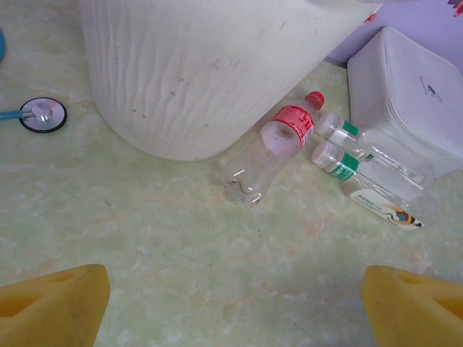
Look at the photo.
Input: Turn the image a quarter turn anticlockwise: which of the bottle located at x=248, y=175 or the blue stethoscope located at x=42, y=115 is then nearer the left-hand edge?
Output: the blue stethoscope
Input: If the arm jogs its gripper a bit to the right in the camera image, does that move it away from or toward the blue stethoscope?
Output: away from
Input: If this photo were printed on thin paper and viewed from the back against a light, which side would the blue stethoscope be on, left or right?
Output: right
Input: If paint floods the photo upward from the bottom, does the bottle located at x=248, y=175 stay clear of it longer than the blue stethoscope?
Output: no
